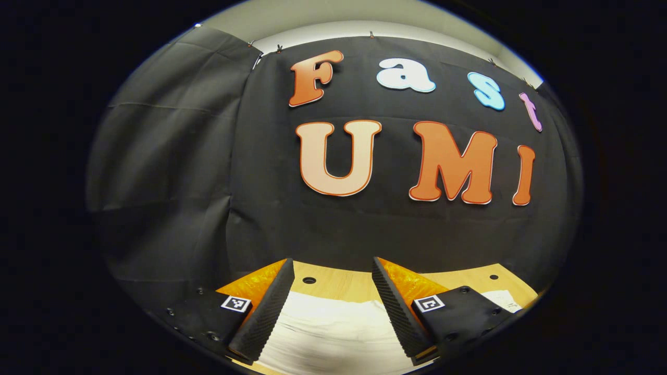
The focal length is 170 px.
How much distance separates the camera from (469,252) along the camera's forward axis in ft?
1.552

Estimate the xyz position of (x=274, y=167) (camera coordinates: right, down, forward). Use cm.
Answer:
(-23.7, -10.7, 63.1)

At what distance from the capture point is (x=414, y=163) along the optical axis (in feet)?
1.648

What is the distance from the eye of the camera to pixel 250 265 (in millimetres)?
663

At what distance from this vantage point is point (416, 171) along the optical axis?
50.4 cm

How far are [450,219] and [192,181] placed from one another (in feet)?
3.126

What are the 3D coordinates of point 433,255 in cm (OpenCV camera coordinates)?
(38.2, 28.0, 50.9)

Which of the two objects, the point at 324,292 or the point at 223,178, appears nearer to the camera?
the point at 324,292

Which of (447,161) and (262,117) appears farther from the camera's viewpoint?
(262,117)

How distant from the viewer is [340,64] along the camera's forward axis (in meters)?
0.505

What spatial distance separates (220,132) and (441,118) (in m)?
0.839

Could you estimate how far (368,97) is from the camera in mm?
506

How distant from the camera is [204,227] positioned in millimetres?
506

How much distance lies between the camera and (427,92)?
446 mm

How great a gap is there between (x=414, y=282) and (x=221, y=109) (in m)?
0.802

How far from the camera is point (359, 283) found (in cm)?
51.2

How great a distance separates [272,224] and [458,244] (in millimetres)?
768

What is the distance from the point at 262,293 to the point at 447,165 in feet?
1.999

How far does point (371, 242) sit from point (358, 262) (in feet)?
0.363

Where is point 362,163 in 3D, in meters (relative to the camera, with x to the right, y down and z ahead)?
(0.097, -0.105, 0.545)
